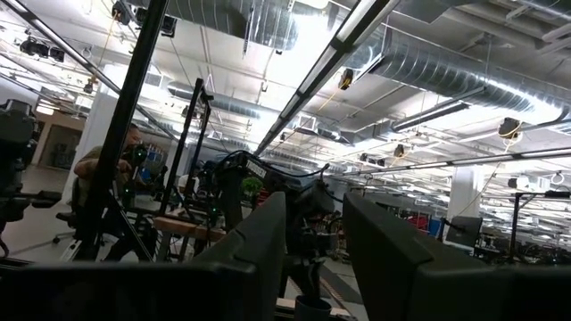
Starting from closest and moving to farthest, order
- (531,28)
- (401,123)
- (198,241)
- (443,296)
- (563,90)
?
(443,296) < (198,241) < (531,28) < (563,90) < (401,123)

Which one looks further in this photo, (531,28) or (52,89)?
(52,89)

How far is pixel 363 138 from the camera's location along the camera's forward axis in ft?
17.512

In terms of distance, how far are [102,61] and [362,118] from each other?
4.375 metres

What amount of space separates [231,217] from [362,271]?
0.768m

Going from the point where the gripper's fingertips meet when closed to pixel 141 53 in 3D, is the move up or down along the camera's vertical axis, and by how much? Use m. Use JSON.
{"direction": "up", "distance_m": 0.287}

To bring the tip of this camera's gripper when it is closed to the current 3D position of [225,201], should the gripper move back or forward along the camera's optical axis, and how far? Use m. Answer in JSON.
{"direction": "forward", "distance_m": 0.727}

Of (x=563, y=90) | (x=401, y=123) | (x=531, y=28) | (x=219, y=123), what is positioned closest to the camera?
(x=531, y=28)

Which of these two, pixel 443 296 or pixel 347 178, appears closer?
pixel 443 296

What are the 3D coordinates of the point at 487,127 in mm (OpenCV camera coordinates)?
(3033, -474, 4241)

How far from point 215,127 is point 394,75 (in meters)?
3.681

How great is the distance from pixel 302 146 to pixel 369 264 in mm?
5756

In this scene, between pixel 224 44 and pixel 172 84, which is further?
pixel 172 84

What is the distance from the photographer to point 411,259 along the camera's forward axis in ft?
0.201

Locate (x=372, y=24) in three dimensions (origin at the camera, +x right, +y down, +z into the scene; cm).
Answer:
(55.0, -83.6, 177.8)

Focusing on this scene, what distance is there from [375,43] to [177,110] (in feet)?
12.773

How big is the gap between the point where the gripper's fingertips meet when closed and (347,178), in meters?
5.965

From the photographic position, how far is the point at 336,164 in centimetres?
591.7

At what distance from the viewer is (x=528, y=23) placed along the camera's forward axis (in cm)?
228.8

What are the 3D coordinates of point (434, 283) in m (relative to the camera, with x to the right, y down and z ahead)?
(0.028, 0.023, 0.053)

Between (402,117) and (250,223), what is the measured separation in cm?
494.9

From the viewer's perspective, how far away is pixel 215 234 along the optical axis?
1.774 metres

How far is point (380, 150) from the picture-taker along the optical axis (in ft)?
18.684

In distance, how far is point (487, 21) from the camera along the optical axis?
230.1 centimetres

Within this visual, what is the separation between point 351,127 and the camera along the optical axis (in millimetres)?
5503

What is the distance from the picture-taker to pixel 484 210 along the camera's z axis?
527.7 cm

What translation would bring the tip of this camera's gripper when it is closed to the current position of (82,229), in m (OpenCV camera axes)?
(-0.500, 0.154, 0.581)
